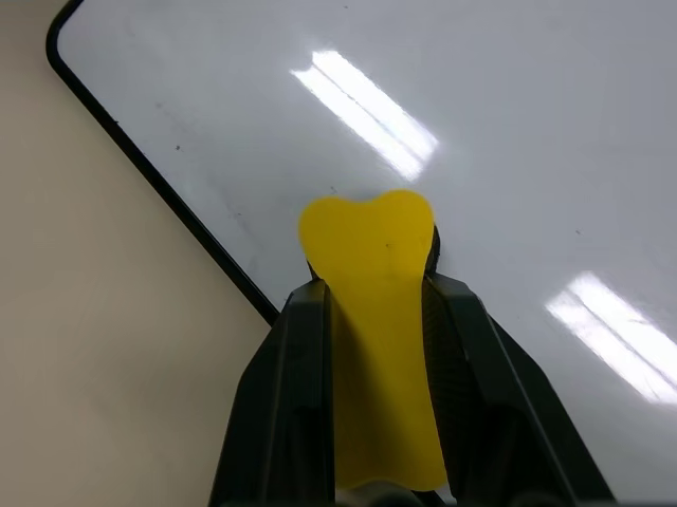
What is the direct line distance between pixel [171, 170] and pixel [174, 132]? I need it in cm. The straight-line distance between pixel [171, 170] and pixel [174, 132] is 1.3 centimeters.
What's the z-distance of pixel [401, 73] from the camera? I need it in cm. In this image, the depth of pixel [401, 73] is roughly 13.3 centimeters.
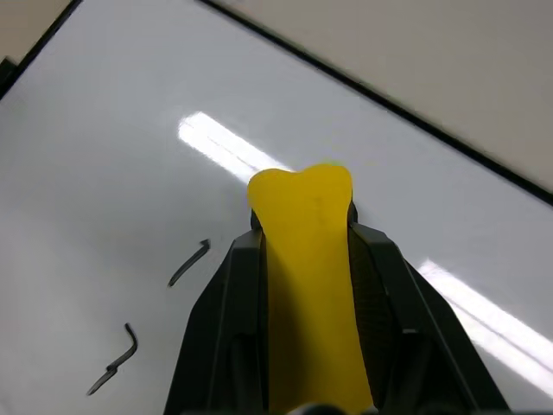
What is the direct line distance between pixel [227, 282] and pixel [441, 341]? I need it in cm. The straight-line distance between pixel [227, 282] and pixel [441, 341] is 4.2 centimeters.
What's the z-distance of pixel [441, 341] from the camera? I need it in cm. In this image, the depth of pixel [441, 341] is roughly 6.0 centimeters.
